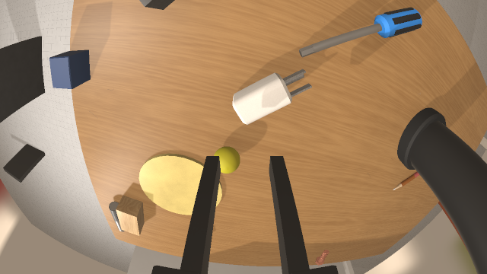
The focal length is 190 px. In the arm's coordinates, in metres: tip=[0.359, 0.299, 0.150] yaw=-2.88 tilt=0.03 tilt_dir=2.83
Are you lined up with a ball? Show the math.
Ball: pixel (228, 159)
Where the gripper would land: (243, 124)
Offset right in the image ~ -0.013 m
Offset up in the image ~ -0.021 m
Image right, in the arm's axes = (cos(yaw), sin(yaw)) = (cos(-2.88), sin(-2.88)) = (-0.966, -0.259)
Image up, in the arm's axes = (-sin(yaw), cos(yaw)) = (0.259, -0.966)
Move = offset right * image right + offset up * image up = -0.013 * (-0.966, -0.259) + (-0.021) * (0.259, -0.966) = (0.007, 0.024) m
Goal = tip + move = (0.359, 0.299) + (0.007, 0.024) = (0.366, 0.323) m
Length of the move = sqrt(0.007**2 + 0.024**2) = 0.025 m
Lined up (within 0.02 m)? 0.025 >= 0.02, so no
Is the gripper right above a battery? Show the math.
Battery: pixel (113, 211)
Where the gripper would land: (243, 124)
Offset right in the image ~ -0.192 m
Offset up in the image ~ -0.128 m
Image right, in the arm's axes = (cos(yaw), sin(yaw)) = (cos(-2.88), sin(-2.88)) = (-0.966, -0.259)
Image up, in the arm's axes = (-sin(yaw), cos(yaw)) = (0.259, -0.966)
Move = offset right * image right + offset up * image up = -0.192 * (-0.966, -0.259) + (-0.128) * (0.259, -0.966) = (0.152, 0.173) m
Goal = tip + move = (0.359, 0.299) + (0.152, 0.173) = (0.511, 0.472) m
Length of the move = sqrt(0.152**2 + 0.173**2) = 0.230 m
Lined up (within 0.02 m)? 0.230 >= 0.02, so no
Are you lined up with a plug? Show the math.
Plug: pixel (266, 96)
Where the gripper would land: (243, 124)
Offset right in the image ~ 0.017 m
Offset up in the image ~ 0.037 m
Image right, in the arm's axes = (cos(yaw), sin(yaw)) = (cos(-2.88), sin(-2.88)) = (-0.966, -0.259)
Image up, in the arm's axes = (-sin(yaw), cos(yaw)) = (0.259, -0.966)
Move = offset right * image right + offset up * image up = 0.017 * (-0.966, -0.259) + 0.037 * (0.259, -0.966) = (-0.007, -0.040) m
Goal = tip + move = (0.359, 0.299) + (-0.007, -0.040) = (0.352, 0.259) m
Length of the move = sqrt((-0.007)**2 + (-0.040)**2) = 0.041 m
Lined up (within 0.02 m)? 0.041 >= 0.02, so no
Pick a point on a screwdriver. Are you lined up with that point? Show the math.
Screwdriver: pixel (383, 26)
Where the gripper would land: (243, 124)
Offset right in the image ~ 0.114 m
Offset up in the image ~ 0.101 m
Image right, in the arm's axes = (cos(yaw), sin(yaw)) = (cos(-2.88), sin(-2.88)) = (-0.966, -0.259)
Image up, in the arm's axes = (-sin(yaw), cos(yaw)) = (0.259, -0.966)
Move = offset right * image right + offset up * image up = 0.114 * (-0.966, -0.259) + 0.101 * (0.259, -0.966) = (-0.084, -0.127) m
Goal = tip + move = (0.359, 0.299) + (-0.084, -0.127) = (0.275, 0.172) m
Length of the move = sqrt((-0.084)**2 + (-0.127)**2) = 0.152 m
Lined up (within 0.02 m)? 0.152 >= 0.02, so no
